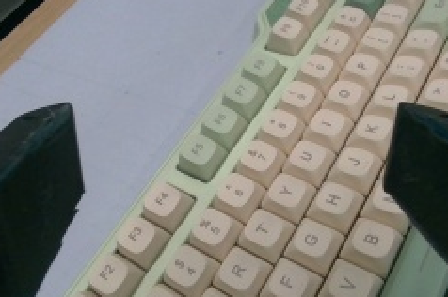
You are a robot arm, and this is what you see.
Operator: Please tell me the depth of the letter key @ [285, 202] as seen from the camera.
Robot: I'd say 16.7 centimeters.
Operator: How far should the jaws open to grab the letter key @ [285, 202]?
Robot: My estimate is 1.7 centimeters.
